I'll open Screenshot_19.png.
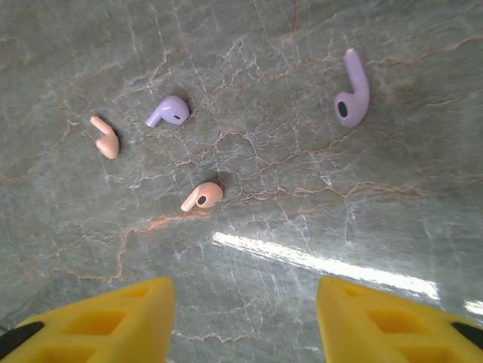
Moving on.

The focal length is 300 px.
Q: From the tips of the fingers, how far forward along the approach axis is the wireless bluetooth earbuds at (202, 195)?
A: 2.9 inches
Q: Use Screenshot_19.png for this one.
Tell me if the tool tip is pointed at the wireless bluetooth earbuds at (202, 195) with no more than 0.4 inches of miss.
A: no
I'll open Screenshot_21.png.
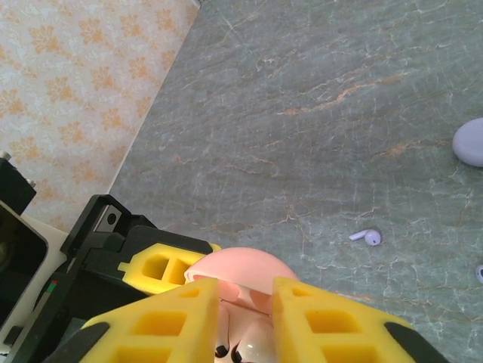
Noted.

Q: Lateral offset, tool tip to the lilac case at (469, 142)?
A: right 8.6 inches
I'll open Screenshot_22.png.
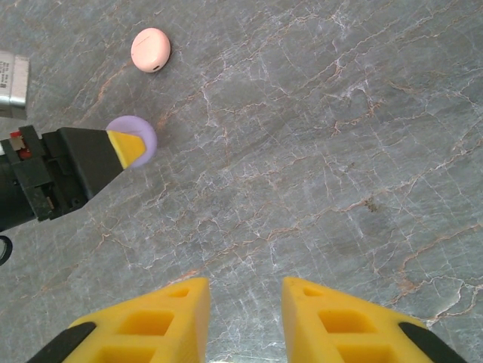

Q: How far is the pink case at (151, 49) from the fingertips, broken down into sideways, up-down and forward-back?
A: left 4.1 inches; up 2.3 inches; forward 11.5 inches
